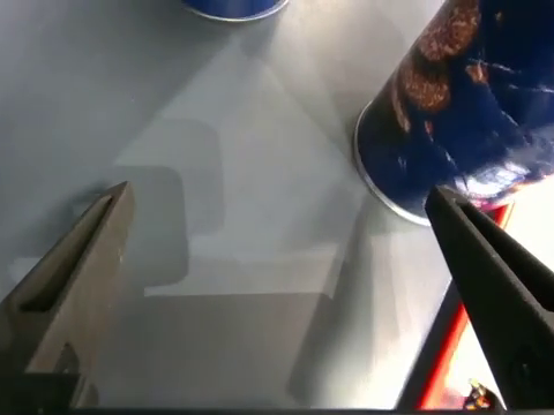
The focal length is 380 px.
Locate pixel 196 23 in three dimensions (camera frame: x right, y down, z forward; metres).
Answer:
(-0.037, -0.084, 0.171)

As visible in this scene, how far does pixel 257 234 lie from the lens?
0.460ft

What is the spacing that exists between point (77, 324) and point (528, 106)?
116mm

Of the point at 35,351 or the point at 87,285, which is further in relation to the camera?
the point at 87,285

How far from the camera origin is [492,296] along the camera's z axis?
94 mm

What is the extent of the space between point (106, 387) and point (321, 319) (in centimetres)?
7.3

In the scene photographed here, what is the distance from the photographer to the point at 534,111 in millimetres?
92

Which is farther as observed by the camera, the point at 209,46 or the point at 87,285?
the point at 209,46

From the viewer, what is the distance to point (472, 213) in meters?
0.112

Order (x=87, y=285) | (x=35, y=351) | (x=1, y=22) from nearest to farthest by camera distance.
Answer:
(x=35, y=351)
(x=87, y=285)
(x=1, y=22)

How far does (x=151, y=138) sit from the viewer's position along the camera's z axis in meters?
0.147

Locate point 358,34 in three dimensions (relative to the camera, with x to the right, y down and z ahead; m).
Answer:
(0.039, -0.084, 0.187)

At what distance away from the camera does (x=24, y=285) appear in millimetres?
79

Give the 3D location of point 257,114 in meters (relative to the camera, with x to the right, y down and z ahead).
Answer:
(-0.008, -0.039, 0.160)

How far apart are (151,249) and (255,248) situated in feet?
0.122

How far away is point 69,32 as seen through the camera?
15.7 centimetres

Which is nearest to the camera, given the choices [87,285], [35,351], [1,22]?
[35,351]

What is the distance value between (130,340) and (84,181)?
0.060 m

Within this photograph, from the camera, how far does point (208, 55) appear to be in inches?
6.53

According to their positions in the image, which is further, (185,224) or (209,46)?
(209,46)

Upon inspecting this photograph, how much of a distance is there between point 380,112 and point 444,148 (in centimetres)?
3.2

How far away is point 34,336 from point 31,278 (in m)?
0.018

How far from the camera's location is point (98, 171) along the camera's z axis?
138mm
